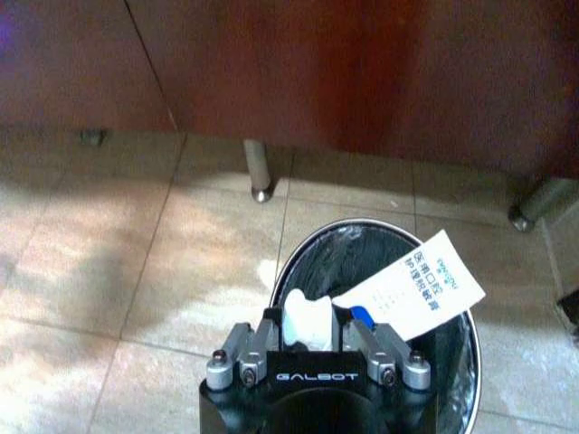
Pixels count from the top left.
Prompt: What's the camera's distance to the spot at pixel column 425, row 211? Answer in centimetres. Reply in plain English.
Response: The distance between the lens and the spot at pixel column 425, row 211 is 67.6 centimetres.

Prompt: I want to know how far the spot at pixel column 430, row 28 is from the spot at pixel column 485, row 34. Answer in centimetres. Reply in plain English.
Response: Going straight from the spot at pixel column 430, row 28 to the spot at pixel column 485, row 34 covers 6.5 centimetres.

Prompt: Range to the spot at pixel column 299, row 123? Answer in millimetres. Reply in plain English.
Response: The camera sees the spot at pixel column 299, row 123 at a depth of 489 millimetres.

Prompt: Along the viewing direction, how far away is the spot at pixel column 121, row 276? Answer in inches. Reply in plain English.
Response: Looking through the camera, the spot at pixel column 121, row 276 is about 25.7 inches away.

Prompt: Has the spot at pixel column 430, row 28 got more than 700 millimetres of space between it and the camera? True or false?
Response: false

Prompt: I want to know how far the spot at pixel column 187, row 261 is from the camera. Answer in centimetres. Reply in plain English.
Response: From the viewpoint of this photo, the spot at pixel column 187, row 261 is 65.9 centimetres away.

